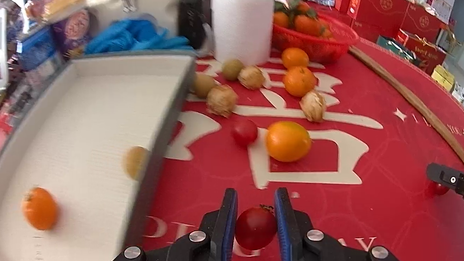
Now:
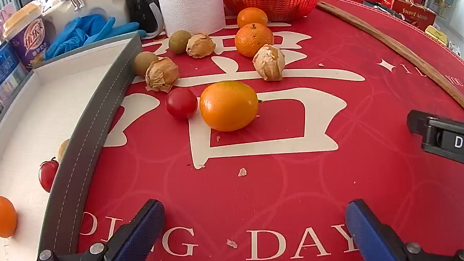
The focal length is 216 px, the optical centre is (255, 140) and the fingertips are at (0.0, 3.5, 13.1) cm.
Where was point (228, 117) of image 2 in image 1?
[290, 152]
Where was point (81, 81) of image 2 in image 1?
[127, 85]
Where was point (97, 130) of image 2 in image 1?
[163, 142]
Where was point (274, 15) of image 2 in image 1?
[313, 57]
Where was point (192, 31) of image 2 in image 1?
[243, 60]
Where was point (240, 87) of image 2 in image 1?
[301, 130]
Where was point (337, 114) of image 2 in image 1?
[362, 156]
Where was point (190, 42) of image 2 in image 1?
[244, 72]
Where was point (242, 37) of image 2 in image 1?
[291, 78]
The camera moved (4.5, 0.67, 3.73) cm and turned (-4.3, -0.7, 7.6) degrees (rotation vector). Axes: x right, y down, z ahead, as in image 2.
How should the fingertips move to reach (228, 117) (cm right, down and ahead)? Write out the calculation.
Match in image 1: (290, 152)
Lens distortion: small
With the camera's turn undone = (290, 152) rotated by (4.3, 0.7, -7.6) degrees = (293, 131)
Shift in x = 293 - 228 = 65 px
Pixels from centre = 293 - 255 = 38 px
Depth = (focal length · move right - pixels from centre · move ahead) / shift = (216 · 4.5 - 38 · 3.73) / 65 = (972 - 141.74) / 65 = 830.26 / 65 = 12.8 cm
Right of the camera = (x - centre x) · depth / focal length = (228 - 255) · 12.8 / 216 = -1.6 cm
Down from the camera = (y - centre y) · depth / focal length = (117 - 140) · 12.8 / 216 = -1.4 cm
From the fingertips = (right, down, depth) - fingertips = (-1.6, -1.4, 12.8) - (0.0, 3.5, 13.1) = (-1.6, -4.9, -0.3) cm
Between the fingers? no
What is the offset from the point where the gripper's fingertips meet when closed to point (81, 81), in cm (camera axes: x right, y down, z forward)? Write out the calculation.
Match in image 1: (127, 85)
Lens distortion: too large to triangulate
Estimated depth ≈ 18.8 cm
Right of the camera ≈ -20.6 cm
Down from the camera ≈ -7.0 cm
From the fingertips = (right, down, depth) - fingertips = (-20.6, -7.0, 18.8) - (0.0, 3.5, 13.1) = (-20.6, -10.5, 5.7) cm
Between the fingers? no
